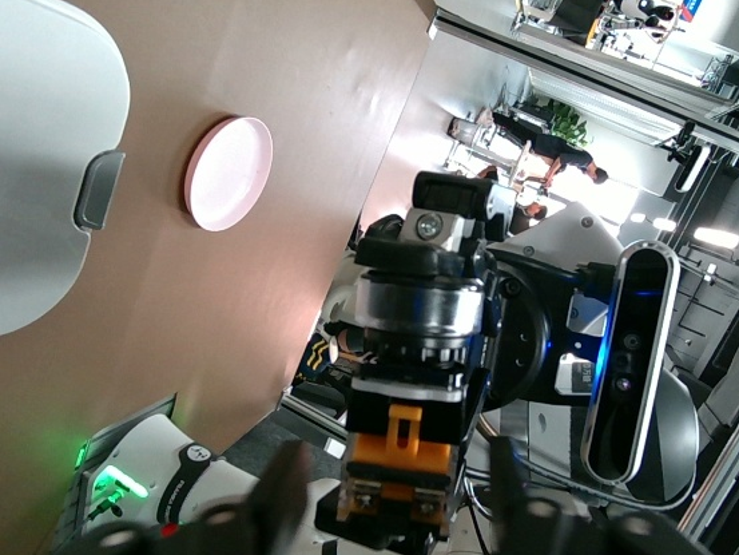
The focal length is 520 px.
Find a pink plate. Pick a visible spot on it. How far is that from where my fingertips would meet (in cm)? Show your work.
Where the fingertips would meet: at (399, 463), depth: about 16.4 cm
Pink plate: at (233, 158), depth: about 82.0 cm
Forward = object depth - fingertip depth = 82.0 - 16.4 = 65.6 cm
Right of the fingertips: about -30.5 cm
Down from the fingertips: about -23.6 cm
Total distance = sqrt(forward^2 + right^2 + down^2) = sqrt(65.6^2 + (-30.5)^2 + (-23.6)^2) = 76.1 cm
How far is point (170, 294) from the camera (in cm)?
82.5
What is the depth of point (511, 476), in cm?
13.2
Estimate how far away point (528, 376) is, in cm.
23.4
